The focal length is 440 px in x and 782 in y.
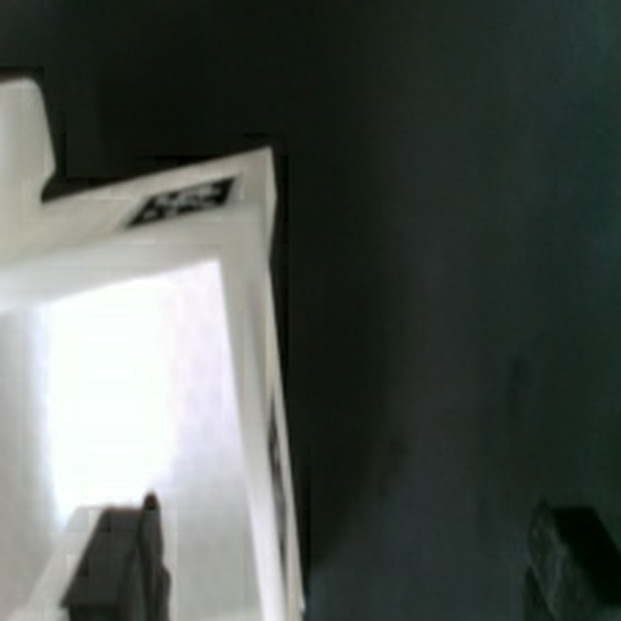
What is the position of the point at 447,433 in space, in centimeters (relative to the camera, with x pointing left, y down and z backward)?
(-4.2, 2.3, -13.8)

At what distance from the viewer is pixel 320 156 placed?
4.75 inches

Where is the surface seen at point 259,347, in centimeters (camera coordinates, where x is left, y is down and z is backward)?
(1.1, 0.5, -8.7)

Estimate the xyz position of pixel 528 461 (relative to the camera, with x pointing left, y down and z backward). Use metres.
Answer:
(-0.068, 0.028, -0.141)

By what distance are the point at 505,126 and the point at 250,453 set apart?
3.40 inches

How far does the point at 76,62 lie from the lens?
11.4 cm

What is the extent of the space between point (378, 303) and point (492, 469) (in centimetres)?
5.0

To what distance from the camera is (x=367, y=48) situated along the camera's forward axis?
11.6 centimetres

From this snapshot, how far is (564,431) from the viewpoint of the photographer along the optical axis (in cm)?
13.9

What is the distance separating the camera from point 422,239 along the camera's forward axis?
126mm

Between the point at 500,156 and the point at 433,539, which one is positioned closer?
the point at 500,156

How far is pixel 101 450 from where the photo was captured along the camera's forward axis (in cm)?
13.3

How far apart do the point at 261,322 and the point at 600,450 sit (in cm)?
11.8

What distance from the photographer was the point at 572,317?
0.435 ft

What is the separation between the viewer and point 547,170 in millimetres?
124

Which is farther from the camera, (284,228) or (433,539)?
(433,539)

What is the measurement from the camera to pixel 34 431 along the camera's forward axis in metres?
0.131

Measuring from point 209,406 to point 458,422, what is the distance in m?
0.077

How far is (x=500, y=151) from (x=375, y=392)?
0.173 feet

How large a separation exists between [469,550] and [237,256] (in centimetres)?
10.6
